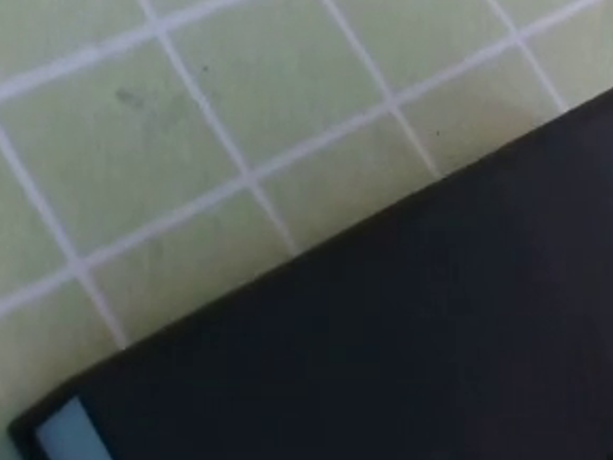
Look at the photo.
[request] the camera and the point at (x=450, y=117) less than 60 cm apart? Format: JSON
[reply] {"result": true}
